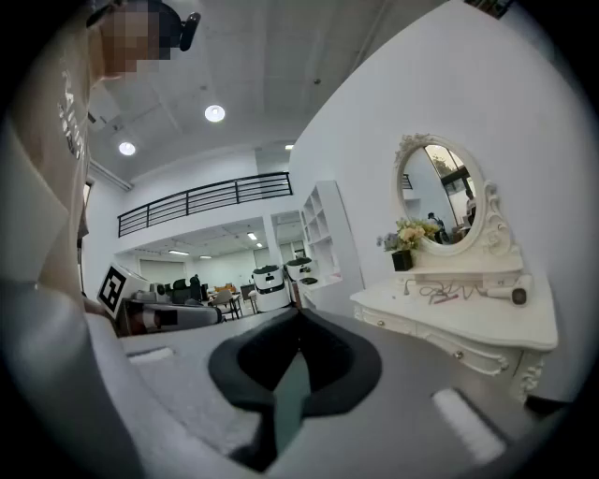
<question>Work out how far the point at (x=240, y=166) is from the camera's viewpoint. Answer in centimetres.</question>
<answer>402.5 centimetres or so.</answer>
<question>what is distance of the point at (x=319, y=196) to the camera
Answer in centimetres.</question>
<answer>Roughly 162.0 centimetres from the viewpoint.</answer>
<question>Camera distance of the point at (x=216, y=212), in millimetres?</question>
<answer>I'd say 3485 millimetres.</answer>
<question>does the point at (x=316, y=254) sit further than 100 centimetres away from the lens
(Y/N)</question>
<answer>Y</answer>
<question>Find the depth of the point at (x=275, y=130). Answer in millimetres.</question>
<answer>Close to 3954 millimetres.</answer>
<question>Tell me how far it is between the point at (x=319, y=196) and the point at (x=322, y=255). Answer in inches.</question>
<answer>I'd say 37.9 inches.</answer>
